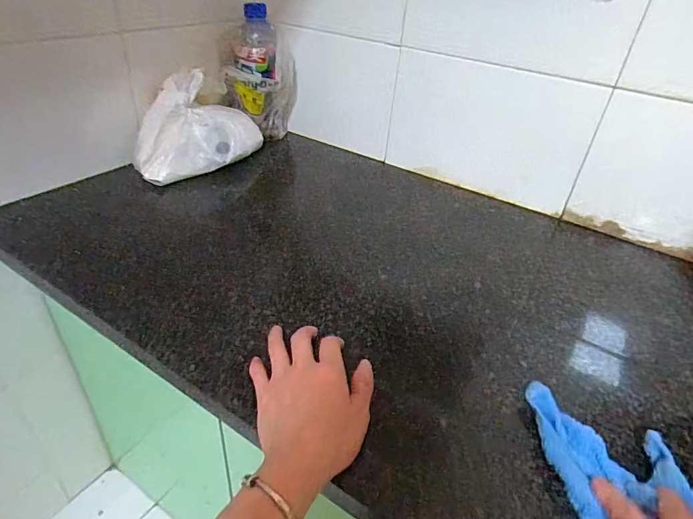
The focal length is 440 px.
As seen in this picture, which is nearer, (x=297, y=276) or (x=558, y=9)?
(x=297, y=276)

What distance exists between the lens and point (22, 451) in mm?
861

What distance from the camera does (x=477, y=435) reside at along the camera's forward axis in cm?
38.5

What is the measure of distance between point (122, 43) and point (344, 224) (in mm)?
476

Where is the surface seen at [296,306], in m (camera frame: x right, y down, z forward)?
(-0.057, 0.054, 0.504)

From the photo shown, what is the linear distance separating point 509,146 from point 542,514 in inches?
22.29

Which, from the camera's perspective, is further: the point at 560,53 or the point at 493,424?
the point at 560,53

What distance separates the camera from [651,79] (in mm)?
584

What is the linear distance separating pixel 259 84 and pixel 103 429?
31.77 inches

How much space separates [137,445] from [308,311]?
30.57 inches

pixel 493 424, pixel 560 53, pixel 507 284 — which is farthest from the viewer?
pixel 560 53

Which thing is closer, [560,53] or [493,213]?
[560,53]

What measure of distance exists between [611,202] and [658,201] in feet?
0.192

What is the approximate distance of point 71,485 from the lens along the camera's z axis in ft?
3.092

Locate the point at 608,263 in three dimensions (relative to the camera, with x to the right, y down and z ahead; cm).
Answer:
(37.5, 0.6, 63.0)

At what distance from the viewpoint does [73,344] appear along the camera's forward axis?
845mm

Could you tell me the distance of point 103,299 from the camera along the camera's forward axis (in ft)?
1.563

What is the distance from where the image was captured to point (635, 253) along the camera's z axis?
663mm

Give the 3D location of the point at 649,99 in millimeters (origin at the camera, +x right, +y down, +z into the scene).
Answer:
(410, -217, 595)

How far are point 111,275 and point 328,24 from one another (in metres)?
0.620

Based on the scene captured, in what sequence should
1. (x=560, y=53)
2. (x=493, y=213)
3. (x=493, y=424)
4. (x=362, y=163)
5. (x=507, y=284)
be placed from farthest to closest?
1. (x=362, y=163)
2. (x=493, y=213)
3. (x=560, y=53)
4. (x=507, y=284)
5. (x=493, y=424)

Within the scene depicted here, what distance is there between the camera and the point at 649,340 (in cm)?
50.1

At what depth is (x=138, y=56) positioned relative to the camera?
0.758m
